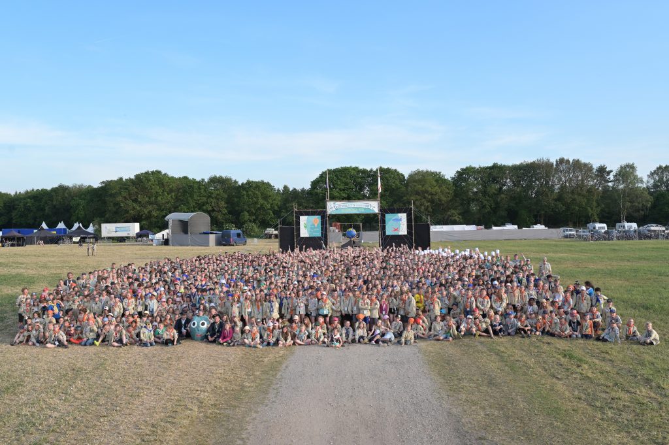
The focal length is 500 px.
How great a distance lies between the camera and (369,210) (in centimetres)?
3584

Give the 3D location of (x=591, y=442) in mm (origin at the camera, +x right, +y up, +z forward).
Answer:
(3943, -3367, 7617)

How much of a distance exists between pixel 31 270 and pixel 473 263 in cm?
2944

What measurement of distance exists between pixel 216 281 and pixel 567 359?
12.8 meters

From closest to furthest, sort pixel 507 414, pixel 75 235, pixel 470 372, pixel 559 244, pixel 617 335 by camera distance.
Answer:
pixel 507 414 < pixel 470 372 < pixel 617 335 < pixel 559 244 < pixel 75 235

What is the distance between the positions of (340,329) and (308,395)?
4527 millimetres

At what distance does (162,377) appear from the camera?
36.3 feet

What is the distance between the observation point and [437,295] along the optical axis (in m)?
15.5

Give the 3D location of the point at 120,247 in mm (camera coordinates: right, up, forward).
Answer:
(-27629, -3206, 64125)

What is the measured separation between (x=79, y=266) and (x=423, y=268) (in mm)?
27261

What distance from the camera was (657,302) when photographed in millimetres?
18625

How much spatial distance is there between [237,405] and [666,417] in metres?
7.59

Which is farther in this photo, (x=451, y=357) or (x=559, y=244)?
(x=559, y=244)

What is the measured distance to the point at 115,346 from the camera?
13.9 meters

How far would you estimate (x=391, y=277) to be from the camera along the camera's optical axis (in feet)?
62.8

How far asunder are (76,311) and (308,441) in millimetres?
11058

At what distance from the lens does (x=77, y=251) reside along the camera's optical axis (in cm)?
5550

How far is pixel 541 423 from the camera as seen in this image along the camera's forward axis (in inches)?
328

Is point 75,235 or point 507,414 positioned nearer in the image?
point 507,414

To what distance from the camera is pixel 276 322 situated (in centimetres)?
1452

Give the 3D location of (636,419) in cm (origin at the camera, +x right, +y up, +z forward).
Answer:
(516, -337, 850)

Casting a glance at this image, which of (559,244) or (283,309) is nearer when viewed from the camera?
(283,309)

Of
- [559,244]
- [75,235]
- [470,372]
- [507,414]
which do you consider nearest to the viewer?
[507,414]
